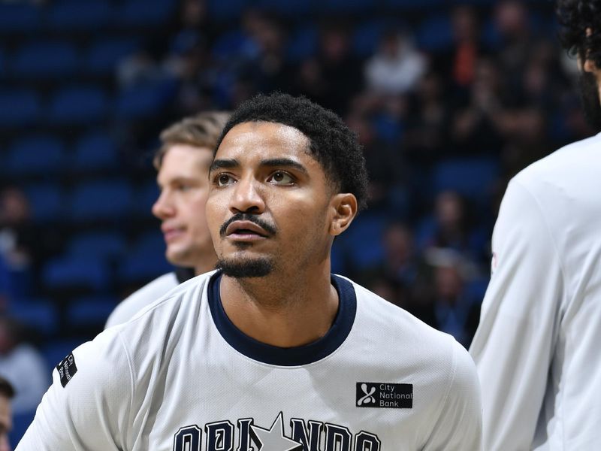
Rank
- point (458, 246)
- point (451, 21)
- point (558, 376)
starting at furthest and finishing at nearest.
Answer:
point (451, 21) → point (458, 246) → point (558, 376)

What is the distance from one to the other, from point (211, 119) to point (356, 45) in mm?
11869

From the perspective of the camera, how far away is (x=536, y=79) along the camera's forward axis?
16.2 m

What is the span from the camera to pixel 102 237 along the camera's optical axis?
1903 cm

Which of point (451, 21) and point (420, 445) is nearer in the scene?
point (420, 445)

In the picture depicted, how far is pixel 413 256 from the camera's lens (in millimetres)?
14961

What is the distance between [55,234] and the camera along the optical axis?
1914cm

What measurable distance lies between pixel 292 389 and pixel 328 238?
463mm

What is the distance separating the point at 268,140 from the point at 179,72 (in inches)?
633

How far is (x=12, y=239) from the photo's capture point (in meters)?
18.6

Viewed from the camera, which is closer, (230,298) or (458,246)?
(230,298)

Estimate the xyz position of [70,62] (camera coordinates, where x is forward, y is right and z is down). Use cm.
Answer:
(2267, -274, -194)

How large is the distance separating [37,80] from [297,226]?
18127mm

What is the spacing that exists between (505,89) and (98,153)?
5.75m

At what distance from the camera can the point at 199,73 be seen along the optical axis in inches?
790

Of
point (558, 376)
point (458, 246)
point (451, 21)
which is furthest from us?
point (451, 21)

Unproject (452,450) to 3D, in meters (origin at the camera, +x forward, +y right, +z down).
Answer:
(4.95, 0.40, 0.58)

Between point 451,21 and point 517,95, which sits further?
point 451,21

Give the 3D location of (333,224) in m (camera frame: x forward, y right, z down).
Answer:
(5.06, 0.09, 0.00)

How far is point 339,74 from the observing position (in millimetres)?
18531

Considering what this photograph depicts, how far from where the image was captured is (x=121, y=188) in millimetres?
19719

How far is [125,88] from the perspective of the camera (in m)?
21.6

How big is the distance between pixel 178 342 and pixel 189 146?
3.32 m
